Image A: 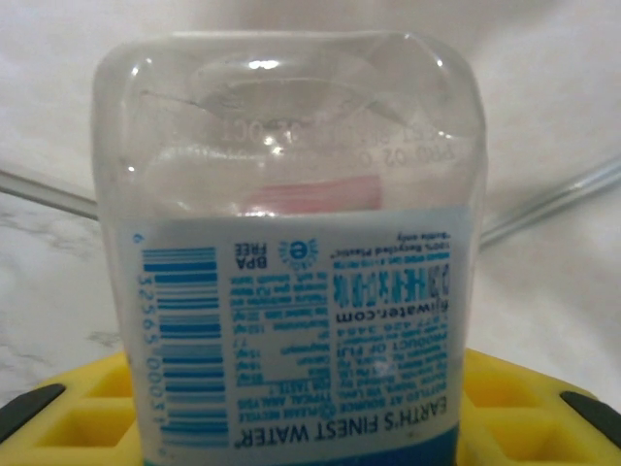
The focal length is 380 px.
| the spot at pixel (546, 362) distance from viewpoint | 626 mm |
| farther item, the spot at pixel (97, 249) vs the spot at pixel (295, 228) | the spot at pixel (97, 249) |
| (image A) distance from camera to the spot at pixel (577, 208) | 661 mm |
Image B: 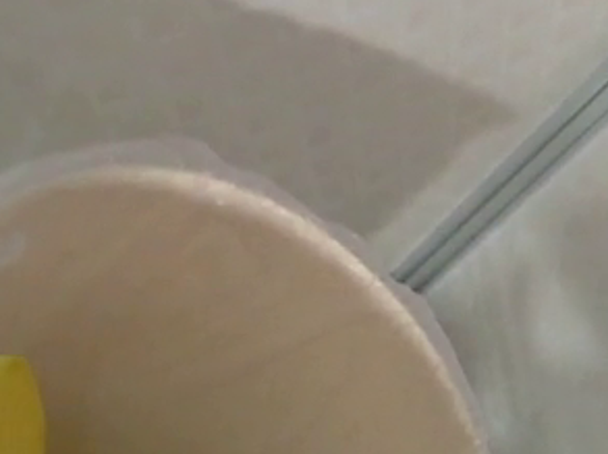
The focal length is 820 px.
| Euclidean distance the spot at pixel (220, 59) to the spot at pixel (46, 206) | 262 mm |
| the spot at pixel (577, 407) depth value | 785 mm |
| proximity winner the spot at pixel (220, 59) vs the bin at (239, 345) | the bin at (239, 345) |
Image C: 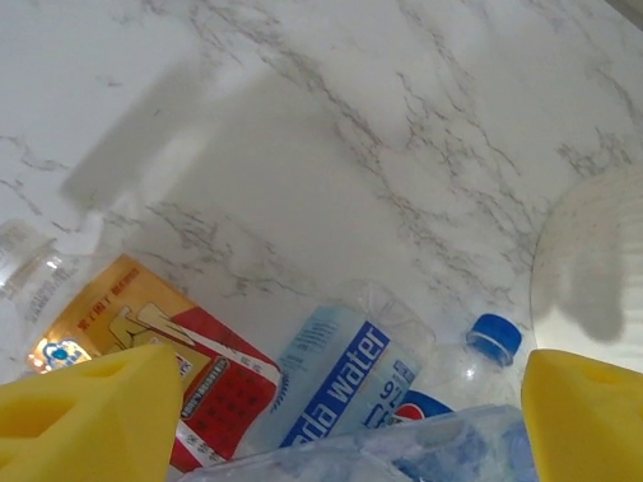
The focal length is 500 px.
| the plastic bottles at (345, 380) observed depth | 234 mm |
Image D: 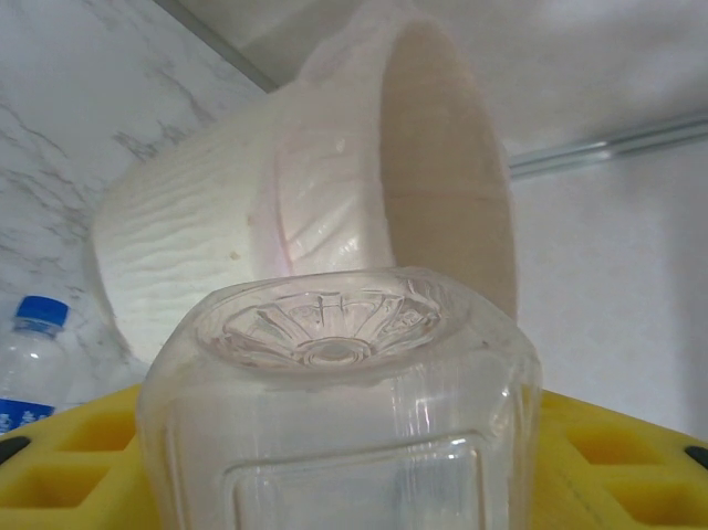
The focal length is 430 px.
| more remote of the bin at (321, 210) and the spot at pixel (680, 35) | the spot at pixel (680, 35) |
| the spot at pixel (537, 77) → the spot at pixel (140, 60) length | 498 mm |
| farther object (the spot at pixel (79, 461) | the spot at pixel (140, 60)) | the spot at pixel (140, 60) |
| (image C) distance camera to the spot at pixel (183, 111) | 274 mm |
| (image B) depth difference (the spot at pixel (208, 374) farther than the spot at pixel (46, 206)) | 142 mm |
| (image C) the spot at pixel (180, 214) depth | 268 mm |
